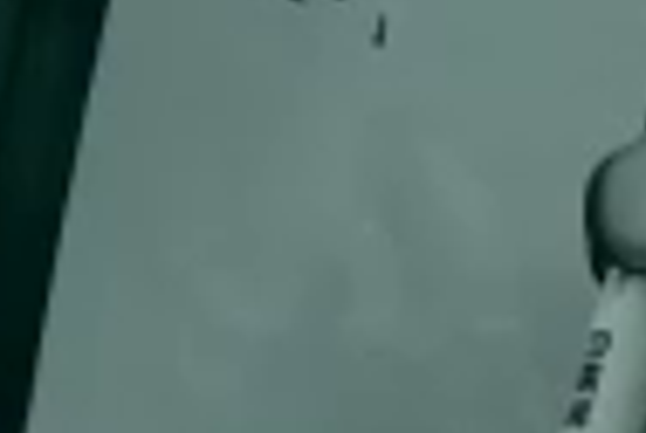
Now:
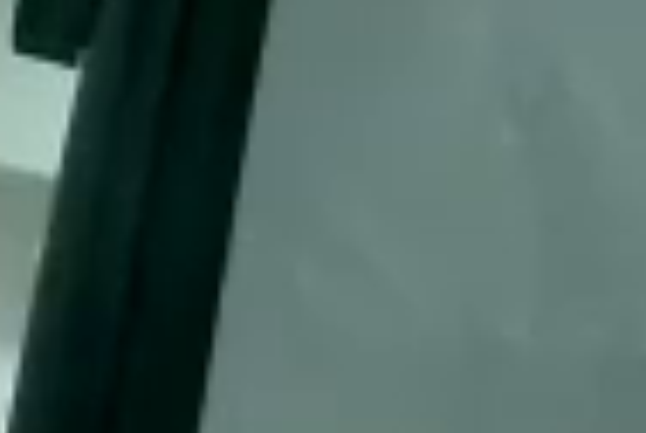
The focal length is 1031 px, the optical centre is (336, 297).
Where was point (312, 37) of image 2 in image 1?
[124, 162]
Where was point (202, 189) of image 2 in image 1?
[7, 321]
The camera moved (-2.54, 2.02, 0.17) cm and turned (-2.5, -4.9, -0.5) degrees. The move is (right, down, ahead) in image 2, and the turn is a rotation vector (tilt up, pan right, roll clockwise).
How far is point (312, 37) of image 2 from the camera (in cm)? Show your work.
In image 1: (124, 162)
Lens distortion: small
Corrected for the turn = (124, 162) rotated by (2.5, 4.9, 0.5) degrees = (215, 117)
Shift in x = 215 - 312 = -97 px
Pixels from centre = 215 - 336 = -121 px
Depth = (focal length · move right - pixels from centre · move ahead) / shift = (1031 · (-2.54) - (-121) · 0.17) / (-97) = (-2618.74 - (-20.57)) / (-97) = -2598.17 / (-97) = 26.8 cm
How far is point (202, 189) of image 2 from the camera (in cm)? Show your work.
In image 1: (7, 321)
Lens distortion: too large to triangulate
Depth ≈ 23.9 cm
